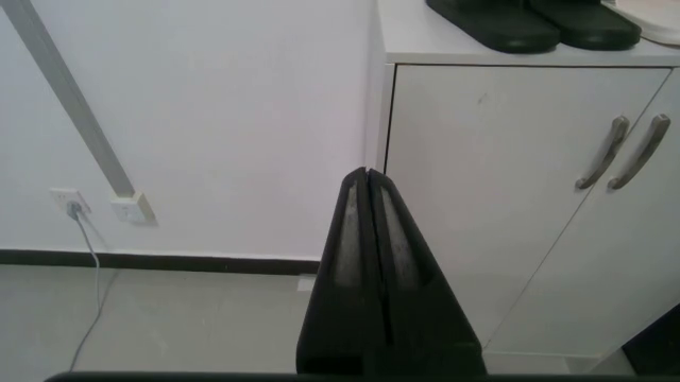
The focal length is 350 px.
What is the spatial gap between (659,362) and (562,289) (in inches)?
20.95

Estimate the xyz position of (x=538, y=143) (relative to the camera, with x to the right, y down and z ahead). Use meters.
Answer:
(0.231, -0.060, 0.387)

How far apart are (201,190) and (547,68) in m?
0.772

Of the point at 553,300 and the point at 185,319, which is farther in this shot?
the point at 185,319

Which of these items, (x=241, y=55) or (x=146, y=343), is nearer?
(x=241, y=55)

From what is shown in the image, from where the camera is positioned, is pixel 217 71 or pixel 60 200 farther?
pixel 60 200

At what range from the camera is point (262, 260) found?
1033 millimetres

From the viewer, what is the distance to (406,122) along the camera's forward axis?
1.214 ft

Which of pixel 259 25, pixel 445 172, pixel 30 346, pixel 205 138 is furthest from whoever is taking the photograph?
pixel 30 346

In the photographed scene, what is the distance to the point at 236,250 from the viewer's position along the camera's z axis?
1026mm

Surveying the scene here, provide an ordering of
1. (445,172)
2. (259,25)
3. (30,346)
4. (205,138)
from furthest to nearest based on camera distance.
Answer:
1. (30,346)
2. (205,138)
3. (259,25)
4. (445,172)

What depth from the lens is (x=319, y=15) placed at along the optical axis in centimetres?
59.1

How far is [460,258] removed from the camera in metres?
0.533

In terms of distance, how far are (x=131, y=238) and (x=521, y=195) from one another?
3.343ft

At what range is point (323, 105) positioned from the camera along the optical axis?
693mm

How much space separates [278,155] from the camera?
0.780 meters

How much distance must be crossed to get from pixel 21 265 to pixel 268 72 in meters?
1.089

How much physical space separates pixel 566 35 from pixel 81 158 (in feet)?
3.152

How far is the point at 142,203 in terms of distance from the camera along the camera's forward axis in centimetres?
88.0

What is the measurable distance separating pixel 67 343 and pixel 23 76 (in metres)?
0.707

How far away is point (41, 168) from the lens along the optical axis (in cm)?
83.2

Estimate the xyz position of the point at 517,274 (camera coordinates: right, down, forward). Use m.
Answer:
(0.300, 0.129, 0.561)

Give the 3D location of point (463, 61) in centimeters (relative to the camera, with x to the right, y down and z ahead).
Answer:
(12.1, -12.9, 32.3)
